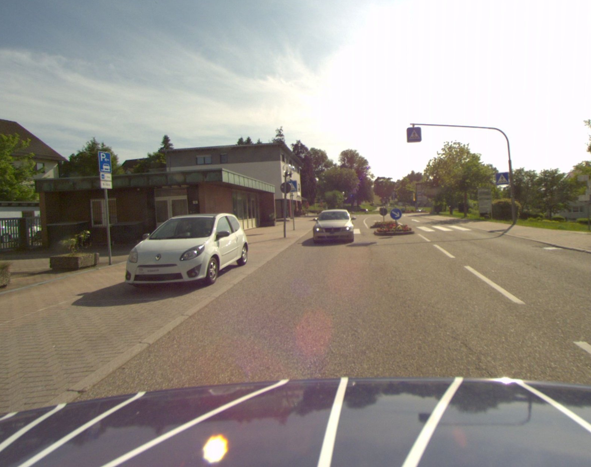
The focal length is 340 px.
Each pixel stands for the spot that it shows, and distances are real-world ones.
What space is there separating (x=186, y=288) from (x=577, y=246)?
1188 centimetres

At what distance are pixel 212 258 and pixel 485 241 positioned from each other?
1104cm

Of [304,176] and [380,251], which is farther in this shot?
[304,176]

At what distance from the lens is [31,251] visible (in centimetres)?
1878

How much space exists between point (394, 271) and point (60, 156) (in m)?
51.6

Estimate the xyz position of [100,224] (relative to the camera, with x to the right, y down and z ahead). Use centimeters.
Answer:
(-984, -55, 1924)

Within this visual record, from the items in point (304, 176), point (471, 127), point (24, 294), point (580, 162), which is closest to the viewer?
point (24, 294)

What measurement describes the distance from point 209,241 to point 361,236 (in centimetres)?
1152

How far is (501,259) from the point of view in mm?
8920

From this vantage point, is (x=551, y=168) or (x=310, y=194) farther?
(x=310, y=194)

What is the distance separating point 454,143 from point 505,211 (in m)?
26.8

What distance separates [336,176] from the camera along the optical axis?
177 feet

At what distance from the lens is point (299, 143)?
7677cm

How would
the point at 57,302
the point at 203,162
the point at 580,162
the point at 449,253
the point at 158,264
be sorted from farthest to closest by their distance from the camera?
the point at 580,162
the point at 203,162
the point at 449,253
the point at 57,302
the point at 158,264

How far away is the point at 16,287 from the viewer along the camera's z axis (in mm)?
9335

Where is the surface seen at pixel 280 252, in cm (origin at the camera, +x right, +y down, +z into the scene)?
(-45, 69, 1274)

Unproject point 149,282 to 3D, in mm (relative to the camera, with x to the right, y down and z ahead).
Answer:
(-2590, 866, 6786)

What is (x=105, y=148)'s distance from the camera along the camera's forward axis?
71.7 metres

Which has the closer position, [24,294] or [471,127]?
[24,294]

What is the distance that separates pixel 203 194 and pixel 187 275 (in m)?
12.1

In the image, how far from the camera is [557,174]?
43.0 meters

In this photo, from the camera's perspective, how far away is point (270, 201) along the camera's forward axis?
1174 inches

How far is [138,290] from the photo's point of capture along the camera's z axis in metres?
6.81
